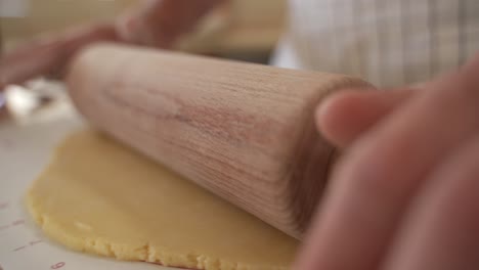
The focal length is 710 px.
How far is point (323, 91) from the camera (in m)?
0.316
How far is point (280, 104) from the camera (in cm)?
32.2
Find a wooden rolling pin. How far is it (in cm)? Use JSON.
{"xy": [216, 124], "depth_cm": 35.7}
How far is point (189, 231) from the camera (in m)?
0.380
